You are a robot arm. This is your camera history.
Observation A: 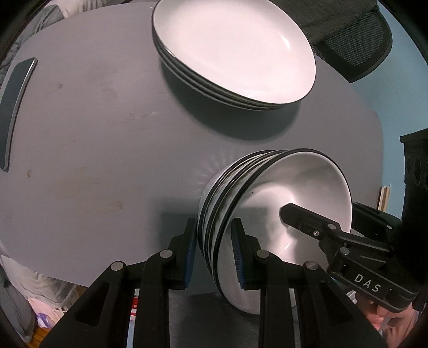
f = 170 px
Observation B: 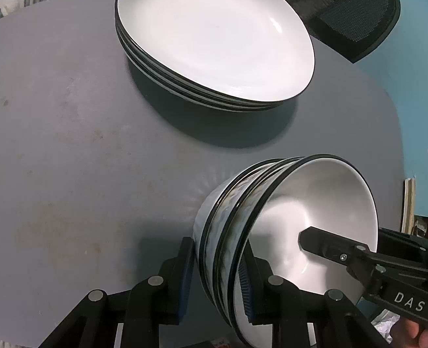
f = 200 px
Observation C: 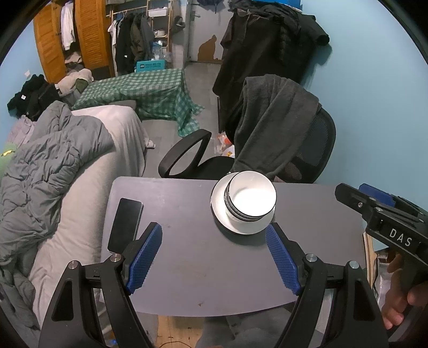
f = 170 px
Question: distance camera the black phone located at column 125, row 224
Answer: Approximately 365 millimeters.

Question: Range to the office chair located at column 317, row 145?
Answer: Maybe 498 millimeters.

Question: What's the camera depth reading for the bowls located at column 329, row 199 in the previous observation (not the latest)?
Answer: 126 millimeters, roughly.

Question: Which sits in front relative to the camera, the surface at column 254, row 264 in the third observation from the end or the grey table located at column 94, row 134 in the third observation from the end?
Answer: The nearer one is the surface at column 254, row 264 in the third observation from the end.

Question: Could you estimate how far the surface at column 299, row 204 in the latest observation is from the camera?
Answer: Roughly 467 millimeters.

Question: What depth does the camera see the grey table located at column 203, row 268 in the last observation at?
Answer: About 351 millimeters.

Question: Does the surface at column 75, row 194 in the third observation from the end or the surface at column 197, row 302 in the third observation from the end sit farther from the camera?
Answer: The surface at column 197, row 302 in the third observation from the end is more distant.

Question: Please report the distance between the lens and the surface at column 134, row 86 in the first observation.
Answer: Estimated at 125 millimeters.

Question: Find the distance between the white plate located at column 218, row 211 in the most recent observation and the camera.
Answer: The depth is 370 millimeters.

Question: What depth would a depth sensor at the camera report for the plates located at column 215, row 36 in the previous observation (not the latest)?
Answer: I'd estimate 141 millimeters.

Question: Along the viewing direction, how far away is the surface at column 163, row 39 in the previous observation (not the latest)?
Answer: It's roughly 122 millimeters from the lens.

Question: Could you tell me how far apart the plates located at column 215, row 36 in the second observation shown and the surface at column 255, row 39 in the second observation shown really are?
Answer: Roughly 41 millimeters.

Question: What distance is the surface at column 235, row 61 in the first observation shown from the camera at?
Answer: The surface at column 235, row 61 in the first observation shown sits about 137 millimeters away.

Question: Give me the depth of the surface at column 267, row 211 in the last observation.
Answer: It's about 316 millimeters away.

